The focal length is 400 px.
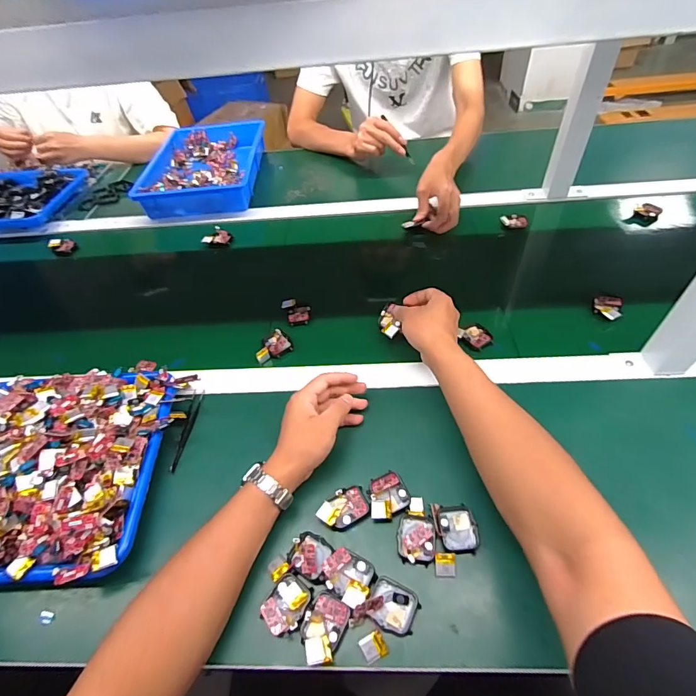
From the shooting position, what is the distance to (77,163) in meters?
1.000

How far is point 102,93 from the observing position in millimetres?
1002

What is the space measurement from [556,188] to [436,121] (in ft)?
1.438

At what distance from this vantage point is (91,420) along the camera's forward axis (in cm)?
48.0

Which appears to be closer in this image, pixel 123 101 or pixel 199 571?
pixel 199 571

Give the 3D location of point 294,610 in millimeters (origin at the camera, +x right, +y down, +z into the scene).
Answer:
(-50, 246, 376)

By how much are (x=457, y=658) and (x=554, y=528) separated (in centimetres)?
15.6

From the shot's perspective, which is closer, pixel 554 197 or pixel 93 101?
pixel 554 197

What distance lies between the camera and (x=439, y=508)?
429 mm

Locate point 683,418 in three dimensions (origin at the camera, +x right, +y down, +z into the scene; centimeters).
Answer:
(39.0, 8.2, 46.8)

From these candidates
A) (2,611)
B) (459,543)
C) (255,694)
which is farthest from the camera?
(255,694)

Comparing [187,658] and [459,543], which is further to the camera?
[459,543]

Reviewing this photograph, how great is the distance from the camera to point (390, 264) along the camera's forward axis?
1.374 metres

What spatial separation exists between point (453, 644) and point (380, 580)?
0.081 meters

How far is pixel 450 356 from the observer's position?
0.457 m

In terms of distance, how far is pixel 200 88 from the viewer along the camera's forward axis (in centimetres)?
225.8

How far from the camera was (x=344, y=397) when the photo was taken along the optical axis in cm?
47.6

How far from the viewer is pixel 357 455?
0.488 metres

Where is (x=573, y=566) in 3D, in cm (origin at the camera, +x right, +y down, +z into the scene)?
(16.2, 15.7, 29.0)

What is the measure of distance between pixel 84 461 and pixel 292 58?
1.435ft

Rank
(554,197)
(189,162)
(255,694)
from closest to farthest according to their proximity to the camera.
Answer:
(255,694)
(554,197)
(189,162)

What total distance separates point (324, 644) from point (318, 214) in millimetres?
744

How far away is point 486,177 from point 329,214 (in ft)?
4.869
